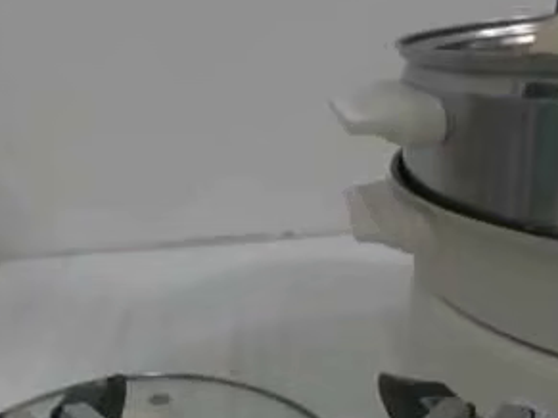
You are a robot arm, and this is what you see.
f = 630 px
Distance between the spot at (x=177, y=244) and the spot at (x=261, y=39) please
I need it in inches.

9.4 inches or so.

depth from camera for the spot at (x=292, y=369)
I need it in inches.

The camera is 17.7 inches from the spot at (x=292, y=369).

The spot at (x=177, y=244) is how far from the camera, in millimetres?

I'd say 704 millimetres.

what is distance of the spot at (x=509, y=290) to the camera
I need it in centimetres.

The spot at (x=509, y=290) sits about 29.0 centimetres away.

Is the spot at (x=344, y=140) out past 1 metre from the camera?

no

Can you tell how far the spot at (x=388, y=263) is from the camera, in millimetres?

Close to 620 millimetres.

